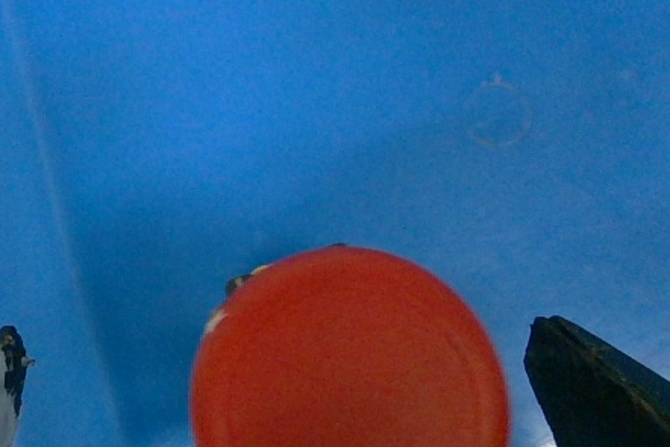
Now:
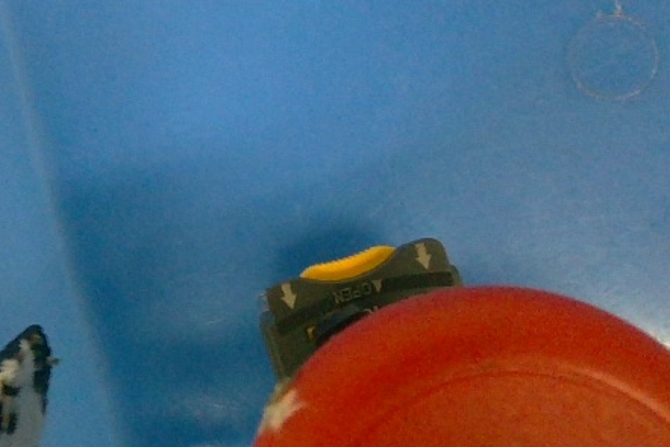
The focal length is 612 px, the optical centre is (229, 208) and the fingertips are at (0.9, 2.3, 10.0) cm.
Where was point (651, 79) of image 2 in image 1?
[526, 130]
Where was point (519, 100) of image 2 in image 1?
[428, 148]
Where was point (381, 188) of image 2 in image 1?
[324, 217]
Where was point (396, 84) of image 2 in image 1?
[334, 137]
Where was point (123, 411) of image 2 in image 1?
[123, 406]
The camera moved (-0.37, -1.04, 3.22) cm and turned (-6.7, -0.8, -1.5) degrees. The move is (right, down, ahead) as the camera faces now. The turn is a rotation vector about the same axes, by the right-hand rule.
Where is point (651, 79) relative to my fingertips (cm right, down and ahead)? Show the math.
Match in image 1: (526, 130)
Lens distortion: small
With the camera's turn undone = (526, 130) rotated by (6.7, 0.8, 1.5) degrees = (546, 63)
Disparity in x = 546 − 651 = -105 px
Pixels from centre = 546 − 229 = 317 px
Depth = (focal length × move right − pixels from centre × move ahead) / disparity = (612 × (-0.37) − 317 × 3.22) / (-105) = (-226.44 − 1020.74) / (-105) = -1247.18 / (-105) = 11.9 cm
Right of the camera = (x − centre x) × depth / focal length = (651 − 229) × 11.9 / 612 = 8.2 cm
Down from the camera = (y − centre y) × depth / focal length = (79 − 208) × 11.9 / 612 = -2.5 cm
Offset = (right, down, depth) − fingertips = (8.2, -2.5, 11.9) − (0.9, 2.3, 10.0) = (7.3, -4.8, 1.9) cm
Would the fingertips close on that exact spot? no
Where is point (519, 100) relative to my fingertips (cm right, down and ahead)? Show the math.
Match in image 1: (428, 148)
Lens distortion: small
With the camera's turn undone = (428, 148) rotated by (6.7, 0.8, 1.5) degrees = (444, 80)
Disparity in x = 444 − 519 = -75 px
Pixels from centre = 444 − 229 = 215 px
Depth = (focal length × move right − pixels from centre × move ahead) / disparity = (612 × (-0.37) − 215 × 3.22) / (-75) = (-226.44 − 692.3) / (-75) = -918.74 / (-75) = 12.2 cm
Right of the camera = (x − centre x) × depth / focal length = (519 − 229) × 12.2 / 612 = 5.8 cm
Down from the camera = (y − centre y) × depth / focal length = (100 − 208) × 12.2 / 612 = -2.2 cm
Offset = (right, down, depth) − fingertips = (5.8, -2.2, 12.2) − (0.9, 2.3, 10.0) = (4.9, -4.5, 2.2) cm
Would the fingertips close on that exact spot? no
